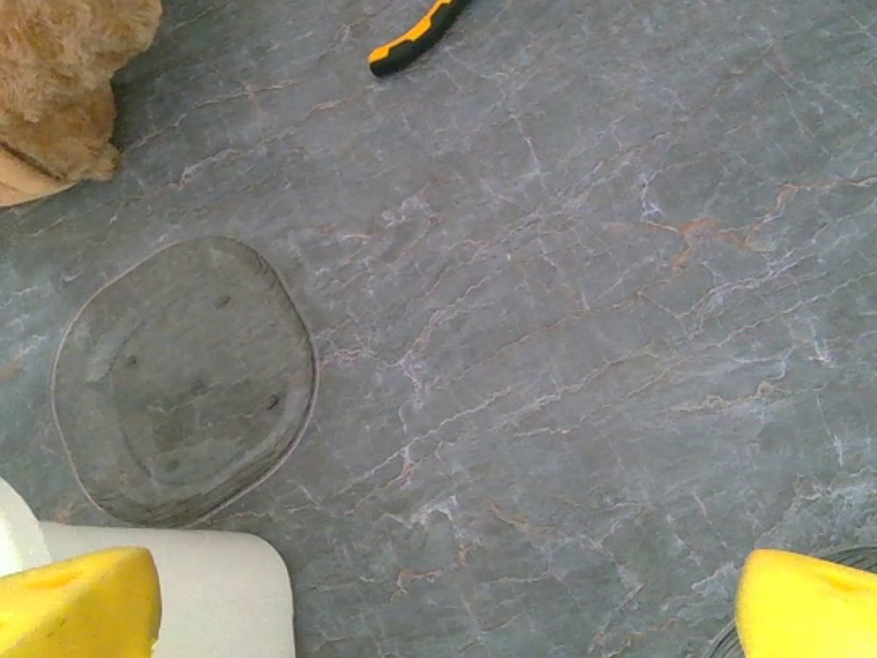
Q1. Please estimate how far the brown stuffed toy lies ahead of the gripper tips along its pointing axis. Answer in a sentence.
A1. Along the tool axis, the brown stuffed toy sits beyond the tool tip by 10.1 in.

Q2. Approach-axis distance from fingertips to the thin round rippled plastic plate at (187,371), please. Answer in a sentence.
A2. Looking down the gripper's axis, the fingertips are behind the thin round rippled plastic plate at (187,371) by 9.1 in.

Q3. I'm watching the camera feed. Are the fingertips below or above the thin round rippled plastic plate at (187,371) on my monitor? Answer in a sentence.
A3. The fingertips appear below the thin round rippled plastic plate at (187,371) in the camera image.

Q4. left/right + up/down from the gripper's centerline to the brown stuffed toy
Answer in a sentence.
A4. To face the brown stuffed toy head-on, the hand should translate 8.0 in to the left and 2.4 in up.

